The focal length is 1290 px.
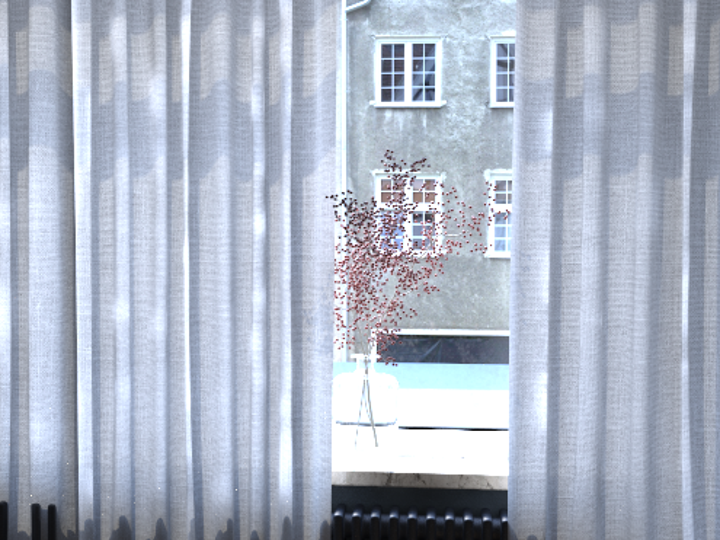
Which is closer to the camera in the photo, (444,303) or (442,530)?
(442,530)

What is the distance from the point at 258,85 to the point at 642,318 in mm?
1084

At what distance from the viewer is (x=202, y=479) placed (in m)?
3.17

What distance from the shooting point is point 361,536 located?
3.23 metres

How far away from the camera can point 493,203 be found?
11.6 ft

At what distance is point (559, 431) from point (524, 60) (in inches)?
35.0

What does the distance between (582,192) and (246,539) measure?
1171 millimetres

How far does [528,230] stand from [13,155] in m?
1.29

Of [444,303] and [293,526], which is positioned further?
[444,303]

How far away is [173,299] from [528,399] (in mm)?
899

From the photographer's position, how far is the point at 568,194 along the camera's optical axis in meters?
3.10

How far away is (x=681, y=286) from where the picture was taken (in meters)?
3.10

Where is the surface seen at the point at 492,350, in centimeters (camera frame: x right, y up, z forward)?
(36, -22, 356)

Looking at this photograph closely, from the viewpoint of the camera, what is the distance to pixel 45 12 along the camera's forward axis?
10.6ft

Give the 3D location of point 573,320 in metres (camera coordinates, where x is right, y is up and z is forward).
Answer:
(0.50, -0.12, 3.11)

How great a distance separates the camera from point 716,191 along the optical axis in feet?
10.1

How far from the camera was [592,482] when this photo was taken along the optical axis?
3.16 m

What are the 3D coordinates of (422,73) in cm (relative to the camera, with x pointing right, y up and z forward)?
(17, 53, 355)

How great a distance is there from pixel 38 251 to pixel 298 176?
71cm

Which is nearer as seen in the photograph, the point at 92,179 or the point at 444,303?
the point at 92,179

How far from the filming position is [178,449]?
318cm
